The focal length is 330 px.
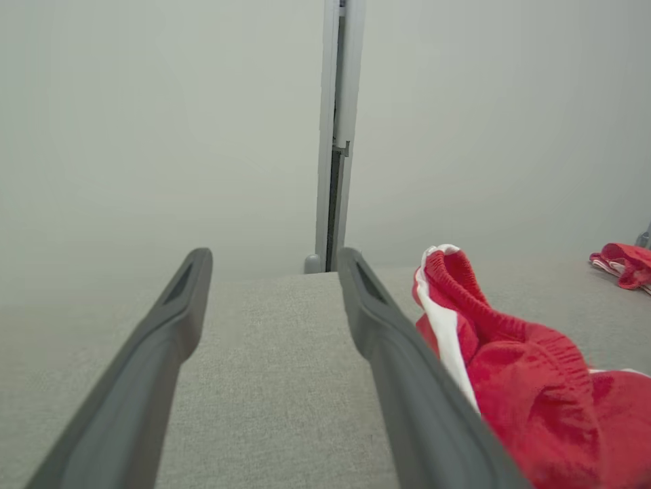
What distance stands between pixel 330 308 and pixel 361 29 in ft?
1.864

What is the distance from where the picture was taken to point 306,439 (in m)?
0.237

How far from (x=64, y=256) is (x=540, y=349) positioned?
2.692 ft

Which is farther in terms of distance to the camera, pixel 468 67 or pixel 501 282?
pixel 468 67

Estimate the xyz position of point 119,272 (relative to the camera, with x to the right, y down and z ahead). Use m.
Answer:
(-0.468, 0.063, 0.697)

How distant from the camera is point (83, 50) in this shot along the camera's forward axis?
51.9 centimetres

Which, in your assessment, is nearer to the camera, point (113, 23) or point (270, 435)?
point (270, 435)

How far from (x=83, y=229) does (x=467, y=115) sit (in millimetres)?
893

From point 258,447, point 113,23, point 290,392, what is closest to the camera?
point 258,447

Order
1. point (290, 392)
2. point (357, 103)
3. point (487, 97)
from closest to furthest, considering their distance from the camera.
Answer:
point (290, 392)
point (357, 103)
point (487, 97)

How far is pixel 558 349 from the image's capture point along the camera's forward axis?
0.193 m

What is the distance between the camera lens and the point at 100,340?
1.040 feet

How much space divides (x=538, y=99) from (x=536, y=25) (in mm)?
162

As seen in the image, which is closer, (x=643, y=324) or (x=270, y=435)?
(x=270, y=435)

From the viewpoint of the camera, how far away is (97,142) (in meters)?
0.584

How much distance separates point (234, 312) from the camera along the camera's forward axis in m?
0.376

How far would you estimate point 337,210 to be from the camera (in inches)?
32.26

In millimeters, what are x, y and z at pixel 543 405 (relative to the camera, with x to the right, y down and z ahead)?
(109, 81, 179)

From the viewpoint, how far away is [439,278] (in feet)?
0.893

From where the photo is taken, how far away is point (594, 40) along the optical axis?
2.620ft

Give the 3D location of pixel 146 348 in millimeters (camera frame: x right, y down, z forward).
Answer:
(-36, 21, 63)

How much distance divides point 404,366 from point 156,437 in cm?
5.1

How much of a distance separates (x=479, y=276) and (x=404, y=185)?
388 mm
